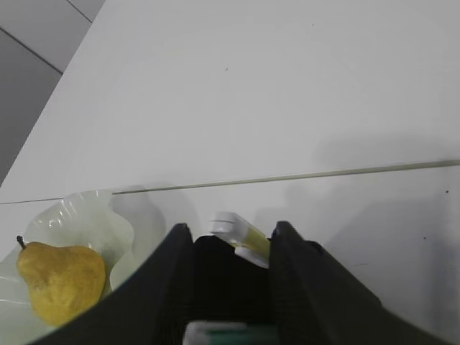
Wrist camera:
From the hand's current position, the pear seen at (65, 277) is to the left.
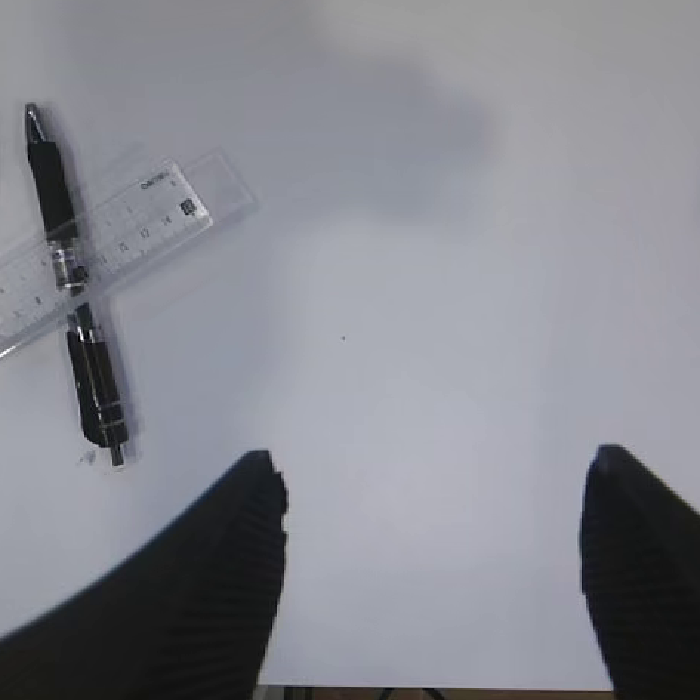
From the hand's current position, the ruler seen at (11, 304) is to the left.
